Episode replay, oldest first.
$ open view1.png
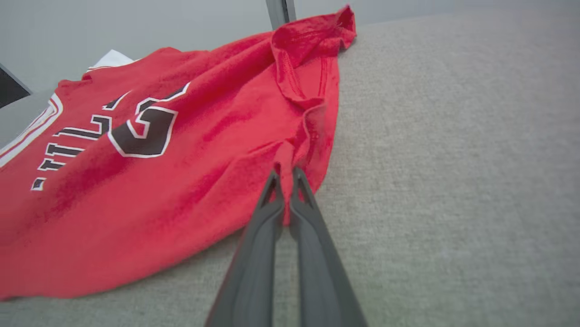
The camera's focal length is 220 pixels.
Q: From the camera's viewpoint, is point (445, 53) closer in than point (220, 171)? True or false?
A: false
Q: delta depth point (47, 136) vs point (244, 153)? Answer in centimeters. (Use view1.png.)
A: 7.8
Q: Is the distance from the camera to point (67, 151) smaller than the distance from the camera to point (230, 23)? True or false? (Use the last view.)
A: true
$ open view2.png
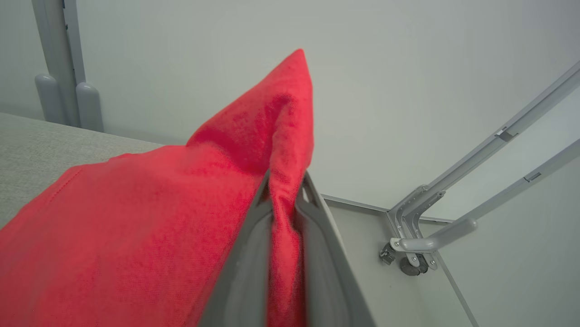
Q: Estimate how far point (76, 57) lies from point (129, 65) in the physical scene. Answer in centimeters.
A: 9.0
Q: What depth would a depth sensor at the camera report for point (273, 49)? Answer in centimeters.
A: 43.0
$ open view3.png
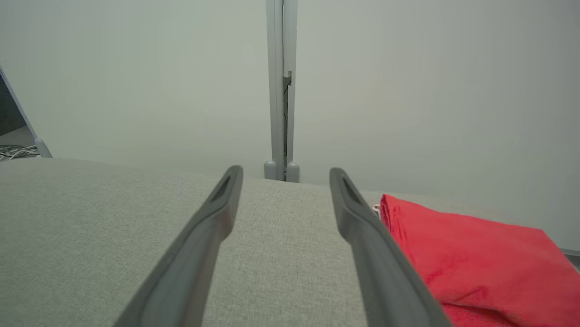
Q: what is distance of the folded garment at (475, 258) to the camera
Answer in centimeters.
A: 20.8
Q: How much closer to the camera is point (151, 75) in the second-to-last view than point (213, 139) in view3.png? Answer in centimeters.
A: 24.8
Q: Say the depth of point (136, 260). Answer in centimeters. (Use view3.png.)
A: 23.3
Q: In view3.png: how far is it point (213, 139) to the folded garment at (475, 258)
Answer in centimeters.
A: 64.9
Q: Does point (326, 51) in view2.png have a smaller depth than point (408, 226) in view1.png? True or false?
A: false
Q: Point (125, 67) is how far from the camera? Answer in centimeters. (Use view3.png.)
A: 61.9
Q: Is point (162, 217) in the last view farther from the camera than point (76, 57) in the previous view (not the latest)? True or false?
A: false
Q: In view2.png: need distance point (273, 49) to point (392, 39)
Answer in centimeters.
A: 24.8
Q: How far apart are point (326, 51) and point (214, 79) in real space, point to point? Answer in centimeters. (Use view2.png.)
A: 23.5
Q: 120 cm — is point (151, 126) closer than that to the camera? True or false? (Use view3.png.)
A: true
